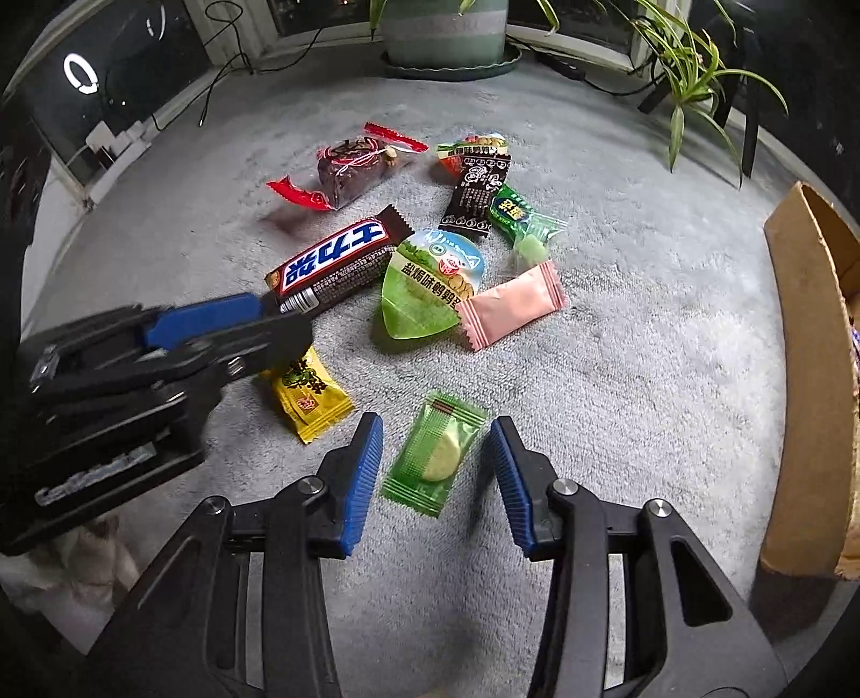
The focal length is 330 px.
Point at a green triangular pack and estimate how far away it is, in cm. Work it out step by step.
Location: (425, 290)
Endpoints: (386, 273), (466, 300)
Apparent size = √((466 - 386)² + (300 - 273)²) = 84 px
Real size ≈ 3.5 cm
Distance from the camera = focal length · real size / apparent size = 330 · 3.5 / 84 = 13.8 cm
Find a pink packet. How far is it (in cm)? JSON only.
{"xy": [511, 304], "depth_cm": 13.7}
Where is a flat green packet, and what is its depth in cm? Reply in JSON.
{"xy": [436, 454], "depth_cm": 12.4}
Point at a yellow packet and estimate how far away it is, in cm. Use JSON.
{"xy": [309, 395], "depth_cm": 12.9}
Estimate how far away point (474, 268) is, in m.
0.139
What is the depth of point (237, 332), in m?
0.097
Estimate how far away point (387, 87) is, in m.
0.250
